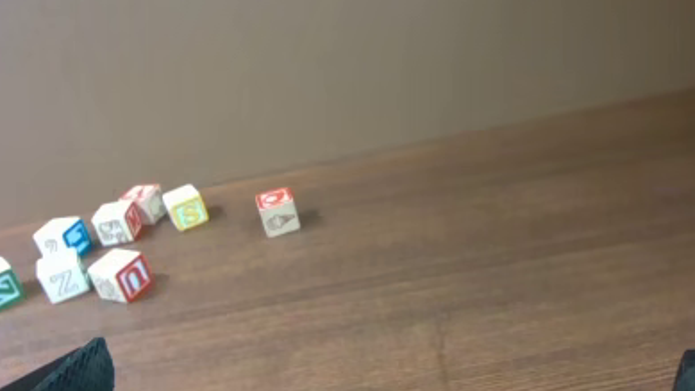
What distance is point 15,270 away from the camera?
1.843 ft

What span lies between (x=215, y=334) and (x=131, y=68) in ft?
0.992

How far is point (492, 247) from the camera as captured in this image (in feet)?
1.448

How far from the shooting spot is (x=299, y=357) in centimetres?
38.0

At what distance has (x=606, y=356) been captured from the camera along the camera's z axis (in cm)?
32.6

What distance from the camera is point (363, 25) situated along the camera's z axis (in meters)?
0.575

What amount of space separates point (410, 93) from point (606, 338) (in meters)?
0.347

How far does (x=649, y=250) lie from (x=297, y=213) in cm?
30.2

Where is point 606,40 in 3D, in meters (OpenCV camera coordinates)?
(0.279, -0.167, 0.595)

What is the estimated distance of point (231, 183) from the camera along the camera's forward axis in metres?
0.641

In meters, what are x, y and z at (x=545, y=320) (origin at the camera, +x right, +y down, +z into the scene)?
(0.125, 0.079, 0.361)

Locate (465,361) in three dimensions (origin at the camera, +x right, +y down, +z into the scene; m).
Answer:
(0.071, 0.099, 0.346)

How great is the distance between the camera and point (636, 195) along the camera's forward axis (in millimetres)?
462

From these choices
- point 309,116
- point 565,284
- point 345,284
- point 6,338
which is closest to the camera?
point 565,284

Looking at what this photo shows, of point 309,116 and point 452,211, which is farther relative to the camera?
point 309,116

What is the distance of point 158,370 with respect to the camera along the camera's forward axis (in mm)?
399

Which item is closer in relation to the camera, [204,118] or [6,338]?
[6,338]

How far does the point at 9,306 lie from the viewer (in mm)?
506

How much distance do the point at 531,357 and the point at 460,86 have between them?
347mm

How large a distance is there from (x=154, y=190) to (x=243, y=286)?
184 millimetres

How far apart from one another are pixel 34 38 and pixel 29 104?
0.224 feet

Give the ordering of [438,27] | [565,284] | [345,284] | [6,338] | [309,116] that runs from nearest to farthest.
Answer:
1. [565,284]
2. [345,284]
3. [6,338]
4. [438,27]
5. [309,116]

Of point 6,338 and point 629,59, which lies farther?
point 629,59
